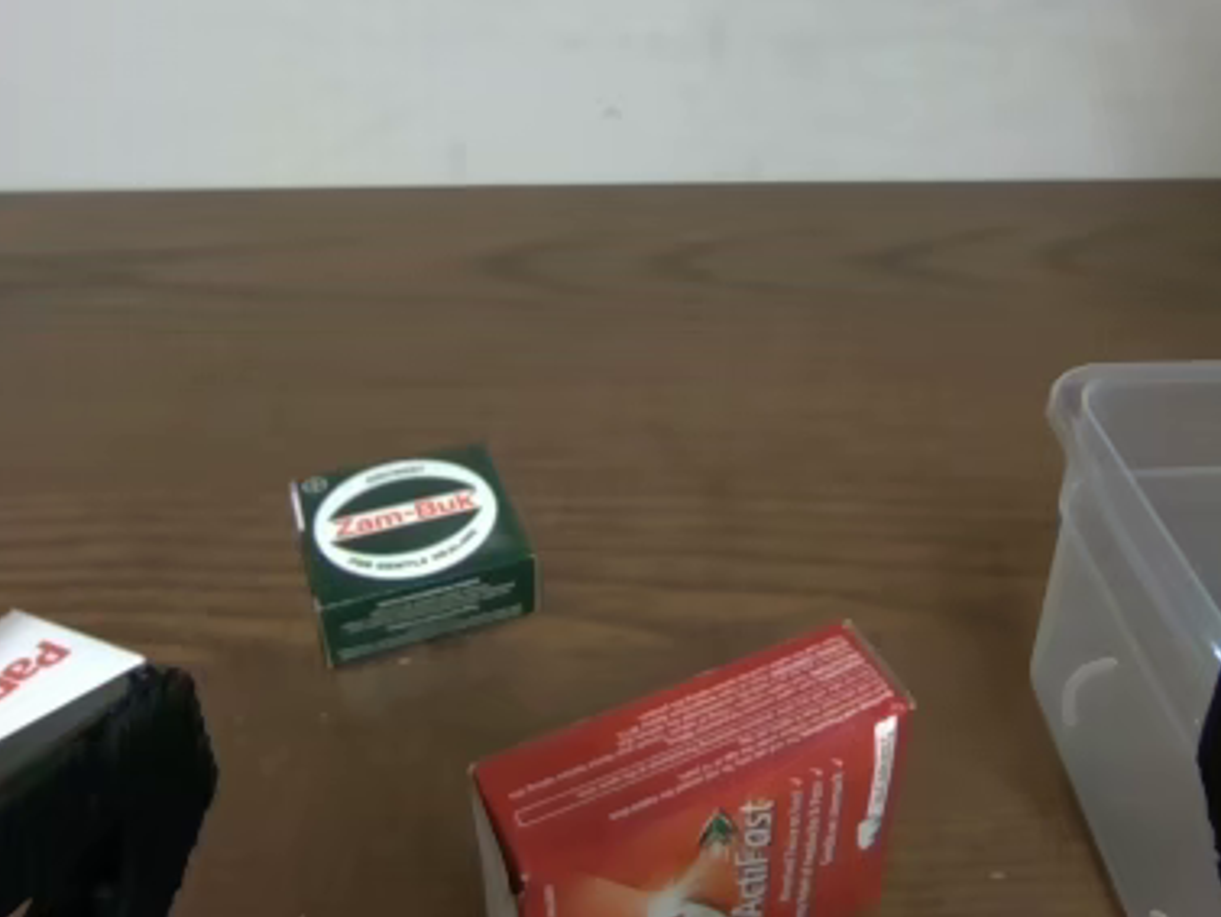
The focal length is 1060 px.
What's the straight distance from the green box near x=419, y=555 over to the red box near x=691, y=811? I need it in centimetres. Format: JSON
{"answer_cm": 14.5}
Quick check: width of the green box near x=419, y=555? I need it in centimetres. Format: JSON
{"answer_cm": 6.3}
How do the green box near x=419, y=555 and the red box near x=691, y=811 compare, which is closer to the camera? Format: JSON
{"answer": "red box"}
